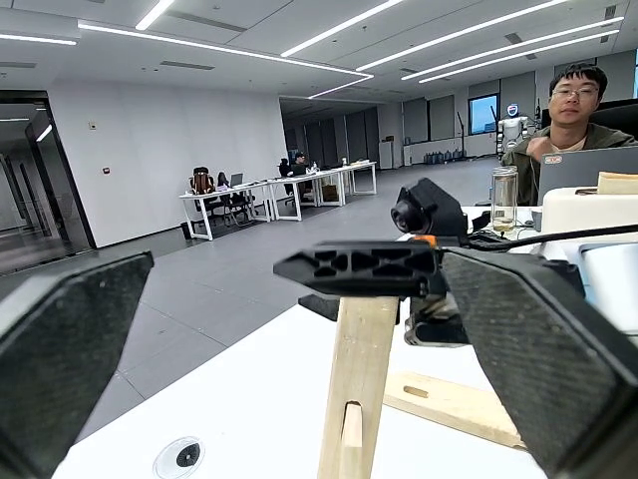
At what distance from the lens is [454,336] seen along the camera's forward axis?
0.515 ft

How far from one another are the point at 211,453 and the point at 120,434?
0.461 ft

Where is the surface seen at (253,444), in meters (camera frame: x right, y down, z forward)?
(-0.072, 0.226, 0.355)

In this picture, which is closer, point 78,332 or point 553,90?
point 78,332

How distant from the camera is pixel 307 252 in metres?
0.133

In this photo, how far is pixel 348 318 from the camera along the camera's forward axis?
0.144 m

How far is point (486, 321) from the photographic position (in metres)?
0.070

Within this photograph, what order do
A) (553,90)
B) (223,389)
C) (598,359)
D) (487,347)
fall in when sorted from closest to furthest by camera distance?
(598,359) → (487,347) → (223,389) → (553,90)

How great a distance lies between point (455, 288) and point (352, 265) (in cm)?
5.2

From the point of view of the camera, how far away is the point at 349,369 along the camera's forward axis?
0.149 meters

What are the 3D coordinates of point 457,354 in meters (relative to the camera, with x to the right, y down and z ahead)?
(0.214, 0.156, 0.456)

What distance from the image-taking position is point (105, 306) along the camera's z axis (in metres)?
0.069

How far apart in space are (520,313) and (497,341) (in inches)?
0.42

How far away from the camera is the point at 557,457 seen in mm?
51

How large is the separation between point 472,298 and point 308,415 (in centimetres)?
37.2

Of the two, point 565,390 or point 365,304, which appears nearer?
point 565,390

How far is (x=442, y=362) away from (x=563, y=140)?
3.523ft

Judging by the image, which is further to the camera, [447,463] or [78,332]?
[447,463]

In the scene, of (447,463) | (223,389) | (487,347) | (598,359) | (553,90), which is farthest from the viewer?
(553,90)

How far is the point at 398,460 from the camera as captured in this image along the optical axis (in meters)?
0.314

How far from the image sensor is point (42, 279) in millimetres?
59

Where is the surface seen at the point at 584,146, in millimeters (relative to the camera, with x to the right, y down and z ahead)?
(934, -365, 1041)
